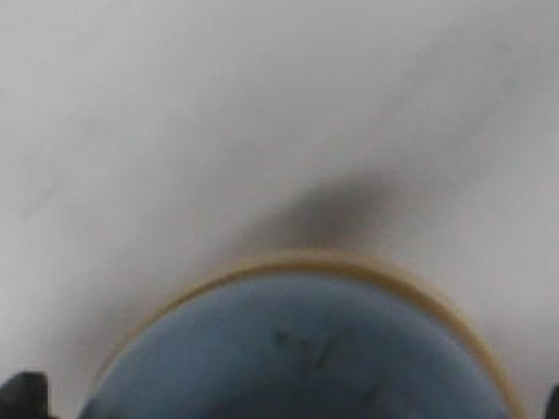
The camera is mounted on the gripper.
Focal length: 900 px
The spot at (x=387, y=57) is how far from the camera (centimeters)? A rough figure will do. It's 17 centimeters away.
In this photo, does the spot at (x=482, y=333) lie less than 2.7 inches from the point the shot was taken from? no
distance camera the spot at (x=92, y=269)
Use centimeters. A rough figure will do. 17 centimeters.
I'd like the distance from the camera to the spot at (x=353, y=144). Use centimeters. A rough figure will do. Estimated at 17 centimeters.
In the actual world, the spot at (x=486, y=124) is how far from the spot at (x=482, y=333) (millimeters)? Estimated: 39 millimeters.
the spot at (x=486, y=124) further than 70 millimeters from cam yes
